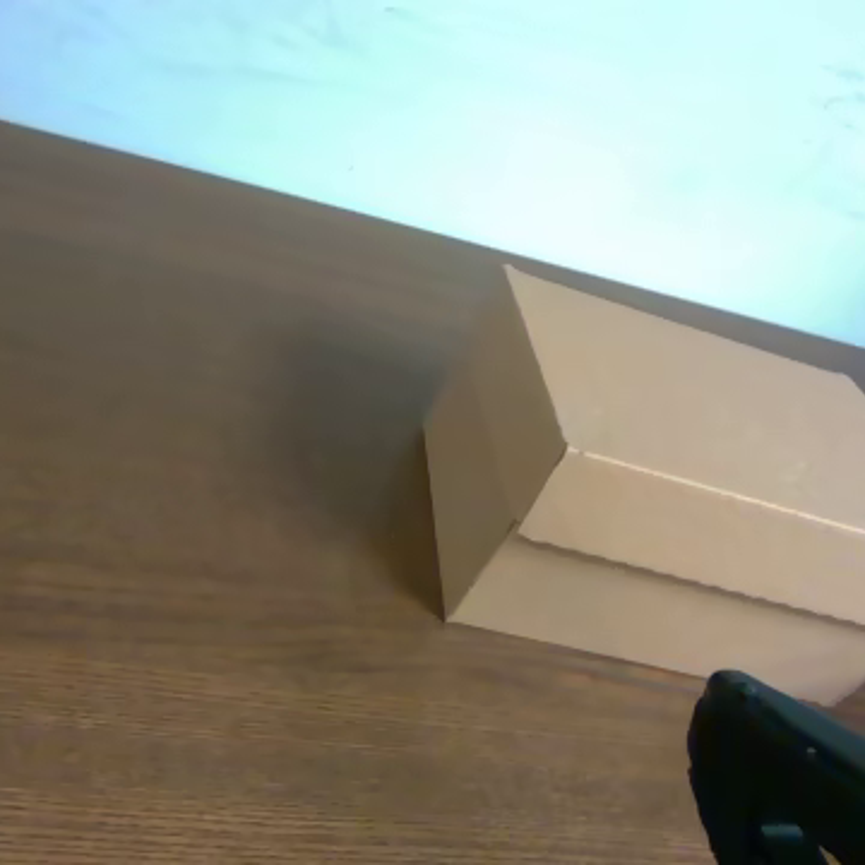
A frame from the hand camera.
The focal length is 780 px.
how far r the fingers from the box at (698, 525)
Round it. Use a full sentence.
The distance separating the box at (698, 525) from the fingertips is 0.23 m.
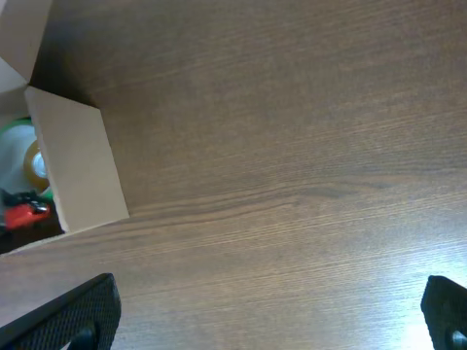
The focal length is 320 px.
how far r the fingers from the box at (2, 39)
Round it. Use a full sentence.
The distance separating the box at (2, 39) from the fingertips is 0.33 m.
